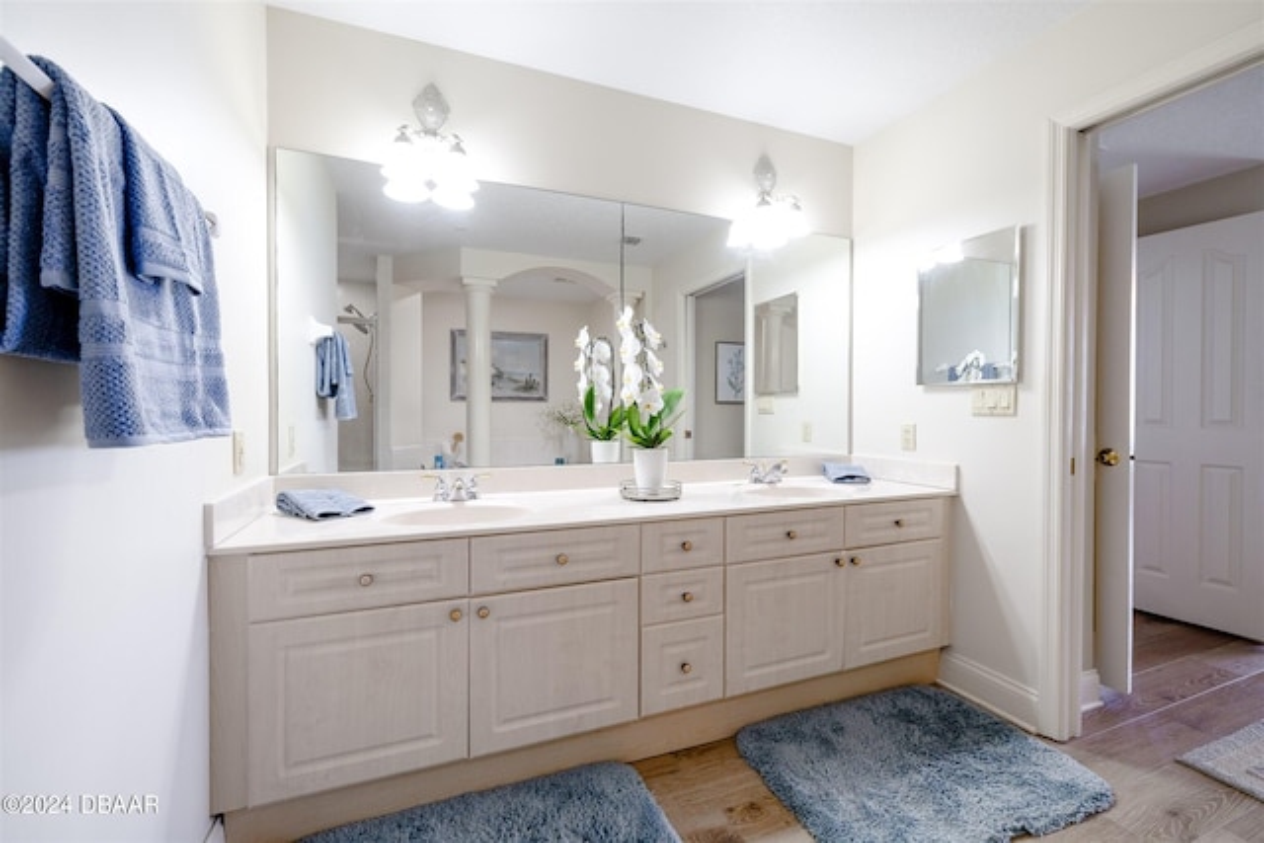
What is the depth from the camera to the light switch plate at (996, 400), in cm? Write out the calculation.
Edge pixels: (971, 400), (1017, 400)
True size across the view ≈ 16.0 cm
Apparent size = 1017 − 971 = 46 px
Focal length ≈ 570 px
Depth = focal length × true size ÷ apparent size = 570 × 16.0 ÷ 46 = 198.3 cm
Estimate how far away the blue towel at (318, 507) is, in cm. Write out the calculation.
Edge pixels: (275, 504), (373, 505)
True size across the view ≈ 27.4 cm
Apparent size = √((373 − 275)² + (505 − 504)²) = 98 px
Depth = focal length × true size ÷ apparent size = 570 × 27.4 ÷ 98 = 159.4 cm
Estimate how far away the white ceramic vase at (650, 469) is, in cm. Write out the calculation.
Edge pixels: (650, 448), (650, 492)
True size across the view ≈ 15.5 cm
Apparent size = 492 − 448 = 44 px
Depth = focal length × true size ÷ apparent size = 570 × 15.5 ÷ 44 = 200.8 cm
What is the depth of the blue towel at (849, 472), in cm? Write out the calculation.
Edge pixels: (822, 472), (869, 475)
True size across the view ≈ 19.8 cm
Apparent size = √((869 − 822)² + (475 − 472)²) = 47 px
Depth = focal length × true size ÷ apparent size = 570 × 19.8 ÷ 47 = 240.1 cm
